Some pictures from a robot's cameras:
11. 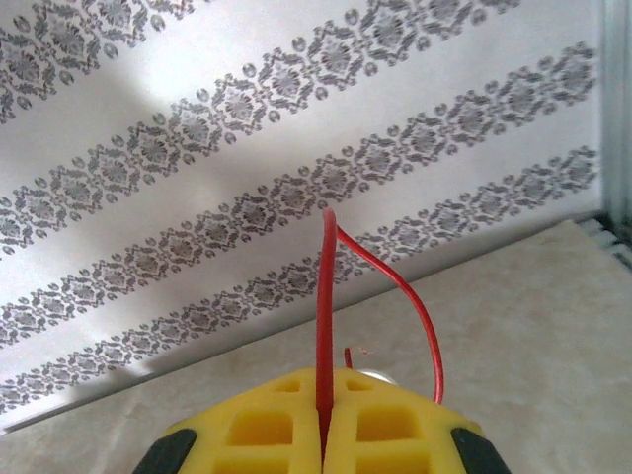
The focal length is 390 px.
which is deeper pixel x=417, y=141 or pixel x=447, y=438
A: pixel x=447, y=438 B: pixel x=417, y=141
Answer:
B
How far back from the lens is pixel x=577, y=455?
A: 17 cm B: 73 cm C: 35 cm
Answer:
C
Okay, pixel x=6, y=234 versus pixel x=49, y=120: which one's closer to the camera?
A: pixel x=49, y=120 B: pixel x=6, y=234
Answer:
A
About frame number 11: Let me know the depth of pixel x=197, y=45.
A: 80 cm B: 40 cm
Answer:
B
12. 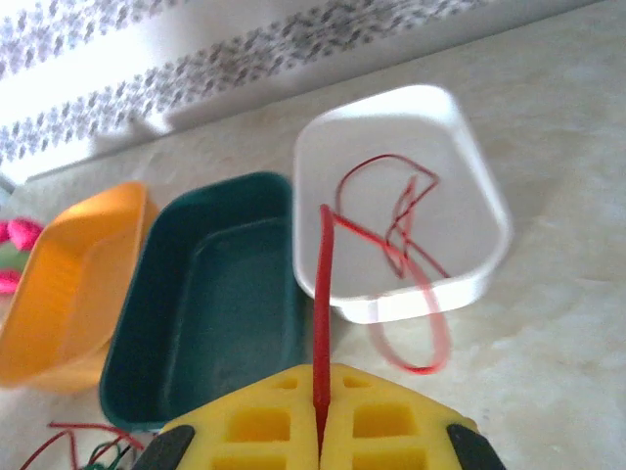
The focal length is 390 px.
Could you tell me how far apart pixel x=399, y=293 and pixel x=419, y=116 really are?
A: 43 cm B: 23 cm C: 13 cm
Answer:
B
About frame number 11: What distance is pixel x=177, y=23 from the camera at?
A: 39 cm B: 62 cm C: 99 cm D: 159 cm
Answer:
A
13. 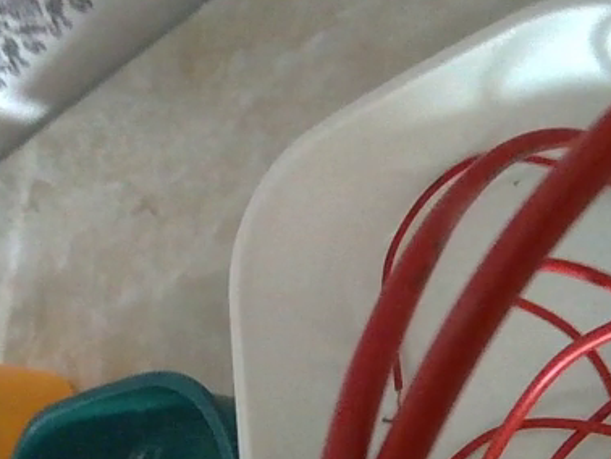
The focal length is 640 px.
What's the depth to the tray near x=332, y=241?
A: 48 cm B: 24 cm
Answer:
B
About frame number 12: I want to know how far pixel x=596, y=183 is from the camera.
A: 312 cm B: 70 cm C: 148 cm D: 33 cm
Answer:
D
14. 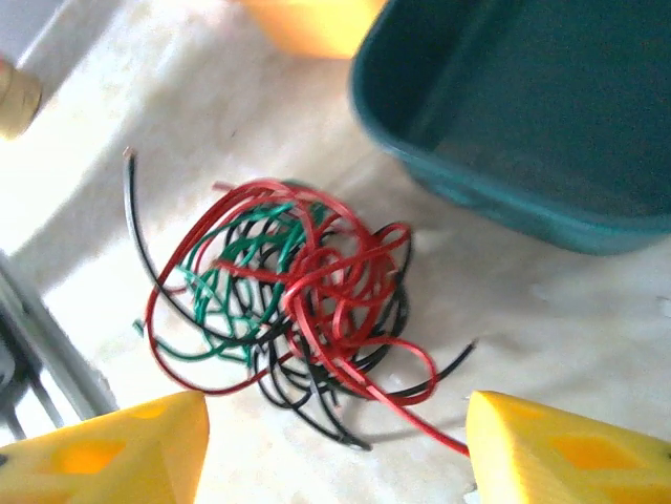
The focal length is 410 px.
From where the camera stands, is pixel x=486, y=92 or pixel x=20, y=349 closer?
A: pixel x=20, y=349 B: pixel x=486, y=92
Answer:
B
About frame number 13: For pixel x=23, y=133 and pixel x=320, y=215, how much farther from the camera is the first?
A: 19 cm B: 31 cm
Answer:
B
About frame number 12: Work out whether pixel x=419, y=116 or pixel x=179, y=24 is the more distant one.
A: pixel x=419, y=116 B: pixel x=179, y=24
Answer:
B
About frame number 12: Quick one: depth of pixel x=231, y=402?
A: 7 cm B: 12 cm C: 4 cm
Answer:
A
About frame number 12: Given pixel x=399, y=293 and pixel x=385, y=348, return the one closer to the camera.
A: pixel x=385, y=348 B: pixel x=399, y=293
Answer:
B
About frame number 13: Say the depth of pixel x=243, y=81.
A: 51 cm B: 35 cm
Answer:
B
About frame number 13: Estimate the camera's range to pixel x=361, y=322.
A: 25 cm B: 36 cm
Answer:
A
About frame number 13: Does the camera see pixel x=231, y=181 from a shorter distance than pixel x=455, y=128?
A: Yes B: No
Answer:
B
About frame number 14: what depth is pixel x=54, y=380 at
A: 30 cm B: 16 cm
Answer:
A
